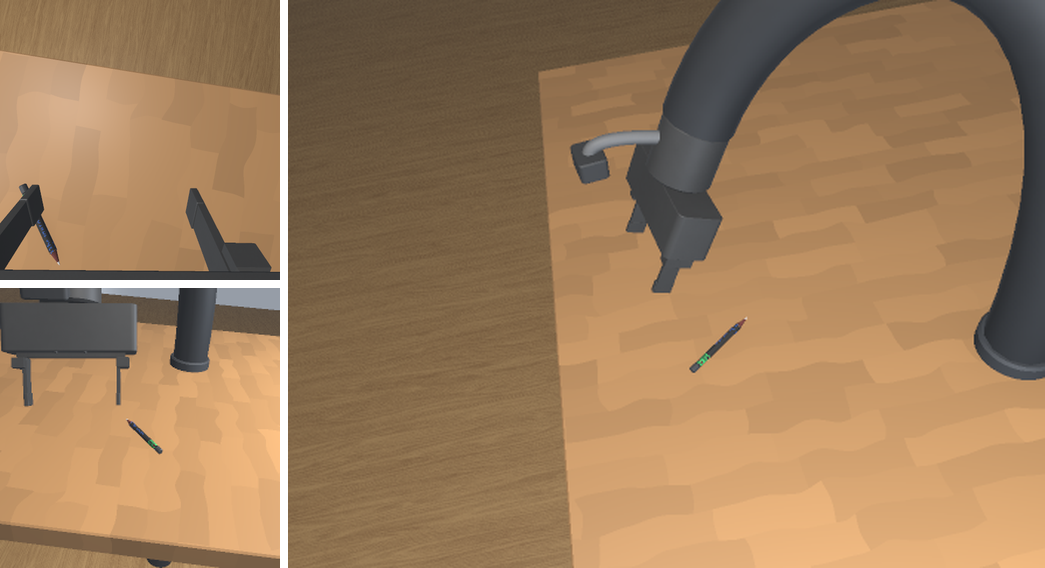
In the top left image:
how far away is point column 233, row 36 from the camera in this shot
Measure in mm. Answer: 911
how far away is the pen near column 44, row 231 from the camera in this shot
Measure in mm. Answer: 200
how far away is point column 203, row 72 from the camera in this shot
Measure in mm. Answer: 904
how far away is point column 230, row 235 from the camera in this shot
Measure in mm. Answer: 206
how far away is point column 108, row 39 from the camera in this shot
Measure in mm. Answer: 913
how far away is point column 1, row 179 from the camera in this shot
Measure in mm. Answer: 210
